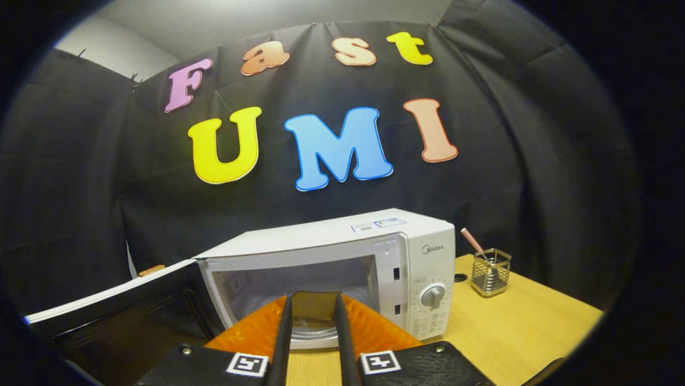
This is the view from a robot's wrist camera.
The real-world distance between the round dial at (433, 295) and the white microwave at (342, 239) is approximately 16.6 cm.
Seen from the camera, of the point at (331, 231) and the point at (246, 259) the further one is the point at (331, 231).
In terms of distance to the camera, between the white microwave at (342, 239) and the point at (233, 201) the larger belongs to the point at (233, 201).
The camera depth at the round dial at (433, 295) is 27.0 cm.
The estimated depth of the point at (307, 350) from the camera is 31.1 cm.
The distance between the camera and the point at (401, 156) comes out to 75.3 cm.
